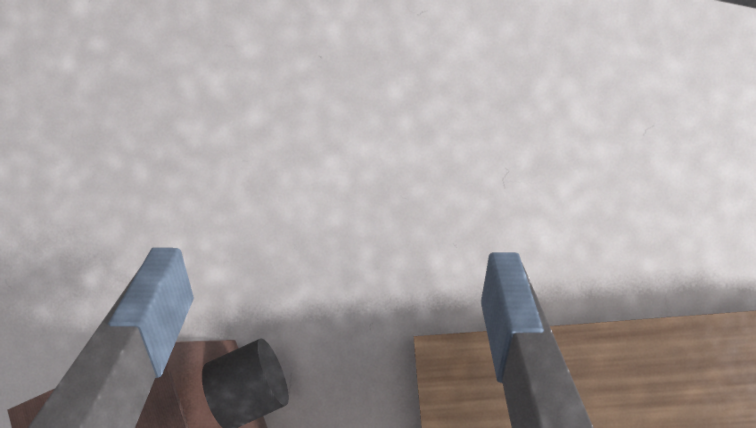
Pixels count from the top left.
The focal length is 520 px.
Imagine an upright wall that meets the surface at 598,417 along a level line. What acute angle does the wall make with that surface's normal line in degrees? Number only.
0

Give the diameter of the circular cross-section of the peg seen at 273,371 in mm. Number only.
22

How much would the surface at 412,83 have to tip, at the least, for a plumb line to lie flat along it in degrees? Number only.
90

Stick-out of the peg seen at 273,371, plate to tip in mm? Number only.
18

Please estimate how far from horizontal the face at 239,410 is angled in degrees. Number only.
38

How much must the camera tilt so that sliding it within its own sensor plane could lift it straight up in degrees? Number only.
76

